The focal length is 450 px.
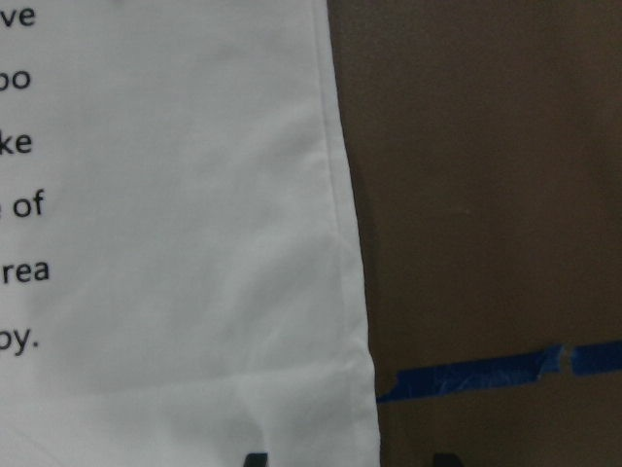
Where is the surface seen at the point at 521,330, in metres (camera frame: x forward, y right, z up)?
(0.154, 0.072, -0.034)

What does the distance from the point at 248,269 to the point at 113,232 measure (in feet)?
0.160

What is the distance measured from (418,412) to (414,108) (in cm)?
10.5

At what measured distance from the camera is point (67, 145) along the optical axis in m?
0.157

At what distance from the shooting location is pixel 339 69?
0.158 meters

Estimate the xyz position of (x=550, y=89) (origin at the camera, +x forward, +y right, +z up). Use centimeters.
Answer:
(15.6, 8.3, 4.9)

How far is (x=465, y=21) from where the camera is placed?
0.157 m

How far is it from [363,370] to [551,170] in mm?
94

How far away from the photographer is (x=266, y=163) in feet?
0.509

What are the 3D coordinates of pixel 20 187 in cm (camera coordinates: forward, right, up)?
(15.6, -10.2, 1.6)

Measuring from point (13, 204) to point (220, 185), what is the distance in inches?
2.86

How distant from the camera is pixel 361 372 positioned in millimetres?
153

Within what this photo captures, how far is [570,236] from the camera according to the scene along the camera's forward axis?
6.09 inches

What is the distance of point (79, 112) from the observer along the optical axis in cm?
15.7

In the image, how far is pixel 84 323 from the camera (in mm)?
155

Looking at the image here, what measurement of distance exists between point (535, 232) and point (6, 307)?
0.185 meters

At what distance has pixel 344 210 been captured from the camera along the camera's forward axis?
0.506ft
